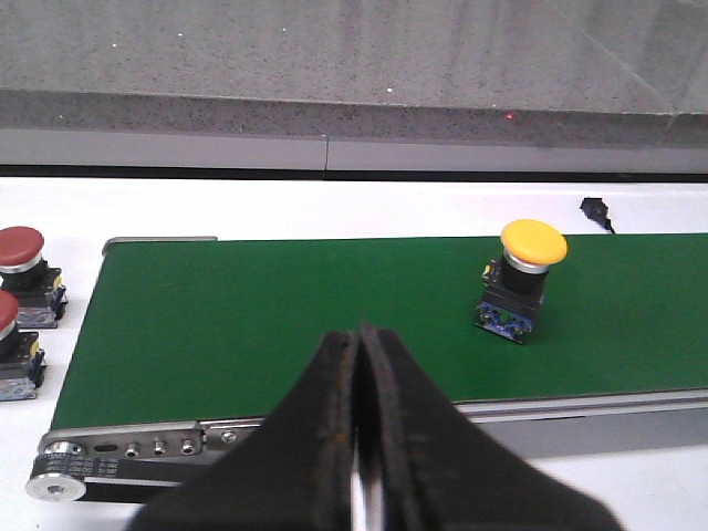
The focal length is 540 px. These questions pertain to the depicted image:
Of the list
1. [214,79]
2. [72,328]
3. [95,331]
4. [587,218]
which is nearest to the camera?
[95,331]

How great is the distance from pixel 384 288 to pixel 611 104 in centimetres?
38.2

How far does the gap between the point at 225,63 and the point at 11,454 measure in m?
0.412

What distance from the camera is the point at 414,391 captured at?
84mm

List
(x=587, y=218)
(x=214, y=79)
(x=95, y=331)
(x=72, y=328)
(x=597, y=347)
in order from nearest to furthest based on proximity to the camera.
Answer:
(x=95, y=331), (x=597, y=347), (x=72, y=328), (x=214, y=79), (x=587, y=218)

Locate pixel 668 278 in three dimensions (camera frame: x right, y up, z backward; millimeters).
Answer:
(243, -27, -427)

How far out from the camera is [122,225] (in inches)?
20.43

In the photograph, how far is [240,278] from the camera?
384mm

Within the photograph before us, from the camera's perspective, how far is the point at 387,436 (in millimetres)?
72

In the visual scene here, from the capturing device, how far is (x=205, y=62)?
1.916 feet

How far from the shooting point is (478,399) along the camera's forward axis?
32.5 cm

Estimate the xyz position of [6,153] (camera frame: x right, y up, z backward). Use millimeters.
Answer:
(-350, 90, -553)

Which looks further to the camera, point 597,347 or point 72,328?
point 72,328

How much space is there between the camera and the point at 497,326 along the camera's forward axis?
1.186 ft

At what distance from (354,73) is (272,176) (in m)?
0.144

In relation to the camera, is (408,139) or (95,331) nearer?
(95,331)

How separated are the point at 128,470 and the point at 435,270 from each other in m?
0.237

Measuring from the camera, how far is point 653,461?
38.2cm

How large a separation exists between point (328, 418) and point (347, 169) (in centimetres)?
54.9

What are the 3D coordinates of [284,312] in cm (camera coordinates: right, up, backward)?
(-4.7, -4.6, -36.4)

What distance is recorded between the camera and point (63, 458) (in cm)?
27.4

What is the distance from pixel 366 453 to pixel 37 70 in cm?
56.8

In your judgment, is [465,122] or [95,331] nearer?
[95,331]
